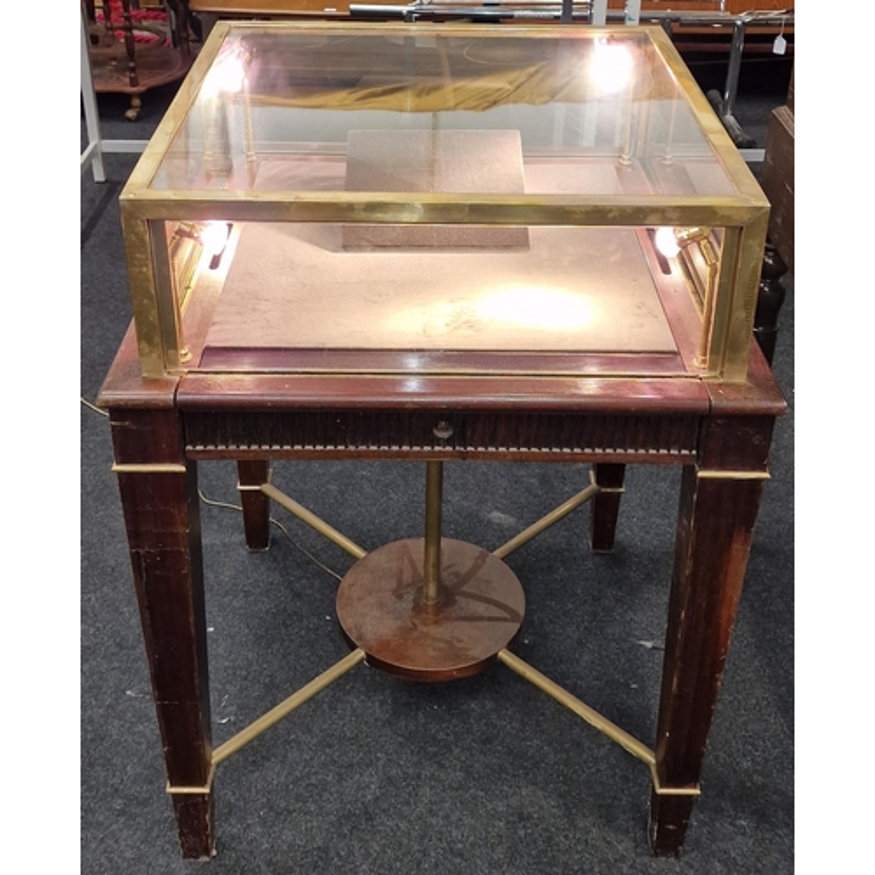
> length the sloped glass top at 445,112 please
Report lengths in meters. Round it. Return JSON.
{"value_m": 0.7}
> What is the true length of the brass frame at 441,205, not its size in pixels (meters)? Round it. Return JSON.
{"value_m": 0.7}
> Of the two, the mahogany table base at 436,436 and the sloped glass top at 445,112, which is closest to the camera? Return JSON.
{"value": "mahogany table base"}
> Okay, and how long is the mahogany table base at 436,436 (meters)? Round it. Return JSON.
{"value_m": 0.7}
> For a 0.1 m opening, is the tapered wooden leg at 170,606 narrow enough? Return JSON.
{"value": true}
